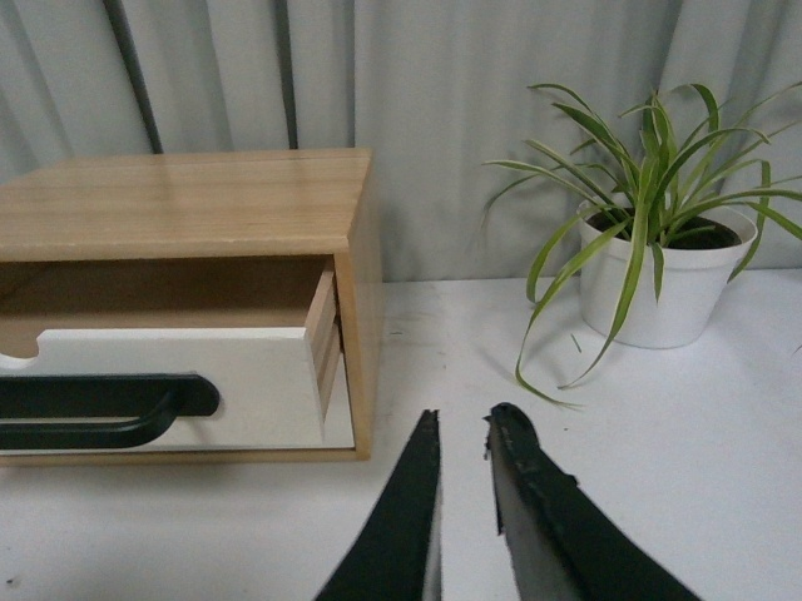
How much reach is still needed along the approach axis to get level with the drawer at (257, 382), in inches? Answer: 5.4
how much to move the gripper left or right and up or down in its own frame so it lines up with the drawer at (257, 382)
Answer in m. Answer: 0.086 left, 0.100 down
